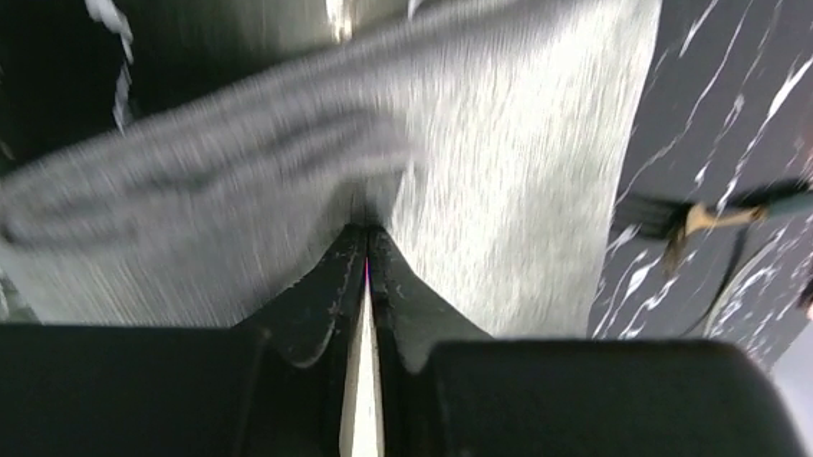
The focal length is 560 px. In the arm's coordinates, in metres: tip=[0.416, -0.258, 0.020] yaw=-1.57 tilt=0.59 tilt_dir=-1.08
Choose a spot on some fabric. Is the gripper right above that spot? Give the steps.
Fabric: pixel (468, 124)
Spot straight below the gripper: (351, 224)
Error right in the image ≈ 0.031 m
Error up in the image ≈ 0.026 m
Image right, in the arm's axes = (cos(yaw), sin(yaw)) = (cos(-1.57), sin(-1.57)) = (0.001, -1.000)
Image up, in the arm's axes = (-sin(yaw), cos(yaw)) = (1.000, 0.001)
Move = error right × image right + error up × image up = 0.031 × (0.001, -1.000) + 0.026 × (1.000, 0.001) = (0.026, -0.031) m
Target = tip + move = (0.416, -0.258) + (0.026, -0.031) = (0.442, -0.289) m
Distance to move = √(0.026² + (-0.031)²) = 0.040 m
Lined up (within 0.02 m)? 0.040 ≥ 0.02, so no
